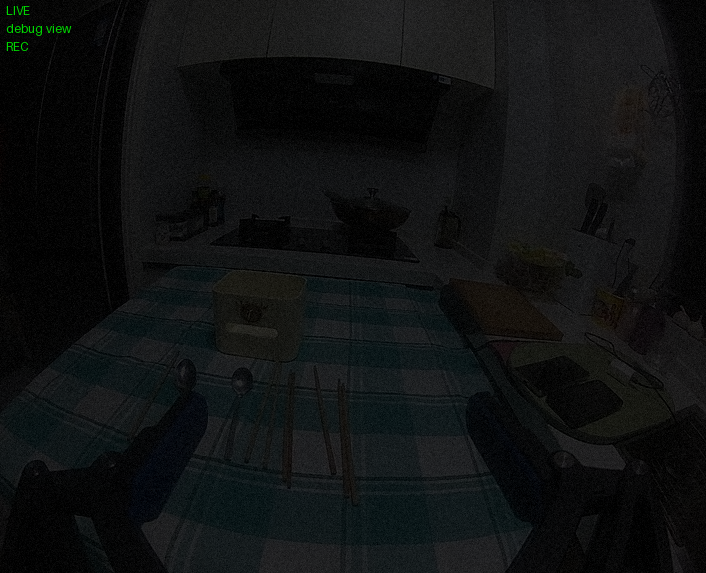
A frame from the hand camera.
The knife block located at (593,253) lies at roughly 28.8 inches from the camera.
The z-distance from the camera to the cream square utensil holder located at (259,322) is 20.5 inches.
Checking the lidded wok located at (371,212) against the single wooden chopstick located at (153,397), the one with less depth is the single wooden chopstick.
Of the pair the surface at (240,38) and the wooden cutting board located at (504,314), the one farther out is the surface at (240,38).
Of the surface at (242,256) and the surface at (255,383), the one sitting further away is the surface at (242,256).
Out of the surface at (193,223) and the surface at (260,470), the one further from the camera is the surface at (193,223).
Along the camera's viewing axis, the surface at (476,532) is 9.9 inches out.
